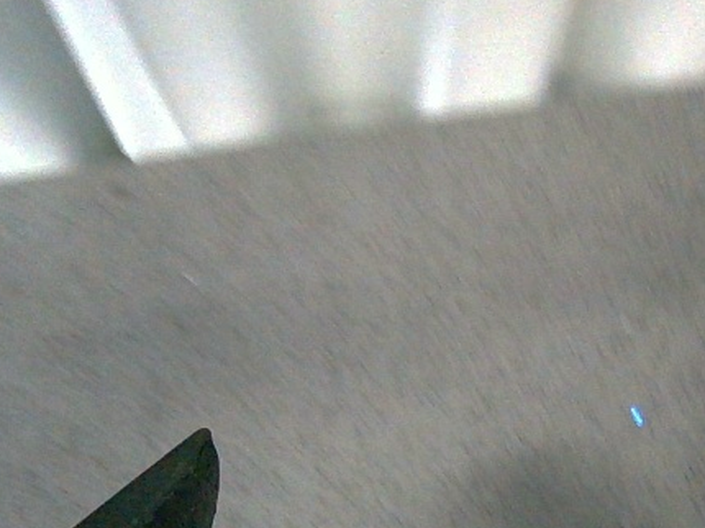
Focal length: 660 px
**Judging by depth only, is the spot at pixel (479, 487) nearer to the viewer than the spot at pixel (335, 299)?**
Yep.

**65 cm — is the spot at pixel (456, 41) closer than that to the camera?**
Yep.

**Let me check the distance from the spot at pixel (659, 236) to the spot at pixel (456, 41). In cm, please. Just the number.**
19.6

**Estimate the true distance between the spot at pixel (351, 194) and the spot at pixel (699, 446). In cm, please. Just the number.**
28.6

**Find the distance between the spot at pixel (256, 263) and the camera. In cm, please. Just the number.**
46.7

